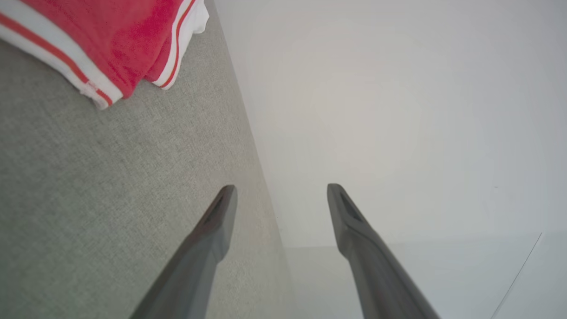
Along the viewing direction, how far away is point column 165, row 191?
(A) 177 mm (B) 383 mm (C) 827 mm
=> (A)
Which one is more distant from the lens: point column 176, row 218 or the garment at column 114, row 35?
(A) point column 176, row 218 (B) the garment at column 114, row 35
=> (A)
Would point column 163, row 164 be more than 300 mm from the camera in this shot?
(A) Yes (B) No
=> (B)
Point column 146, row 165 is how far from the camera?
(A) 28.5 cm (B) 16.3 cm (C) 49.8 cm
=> (B)
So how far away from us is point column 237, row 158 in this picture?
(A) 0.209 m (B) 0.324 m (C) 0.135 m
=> (B)
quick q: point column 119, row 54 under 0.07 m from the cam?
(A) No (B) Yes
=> (A)
